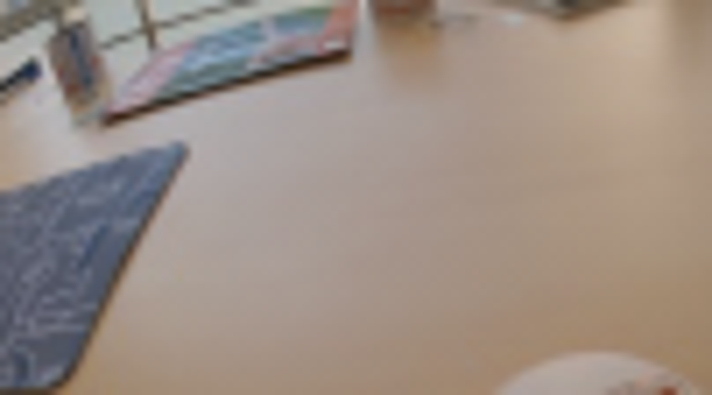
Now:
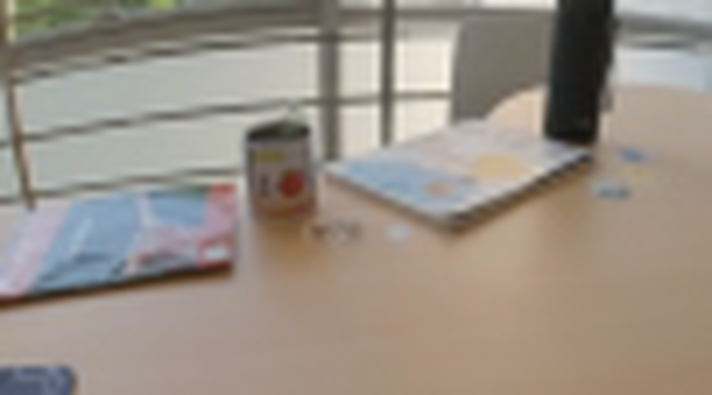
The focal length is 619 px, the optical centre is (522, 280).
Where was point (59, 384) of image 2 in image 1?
[172, 155]
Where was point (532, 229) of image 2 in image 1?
[649, 19]
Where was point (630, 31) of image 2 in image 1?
out of view
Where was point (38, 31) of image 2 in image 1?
out of view
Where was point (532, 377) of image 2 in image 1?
[630, 115]
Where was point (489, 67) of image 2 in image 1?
out of view
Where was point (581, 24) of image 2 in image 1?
out of view
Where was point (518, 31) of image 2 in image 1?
out of view
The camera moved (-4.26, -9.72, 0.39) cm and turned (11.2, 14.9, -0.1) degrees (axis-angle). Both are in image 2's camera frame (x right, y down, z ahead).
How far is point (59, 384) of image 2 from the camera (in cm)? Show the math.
Match in image 1: (172, 155)
Lens distortion: too large to triangulate
Depth ≈ 34.5 cm
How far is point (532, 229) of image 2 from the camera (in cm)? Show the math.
Match in image 1: (649, 19)
Lens distortion: too large to triangulate
Depth ≈ 61.8 cm
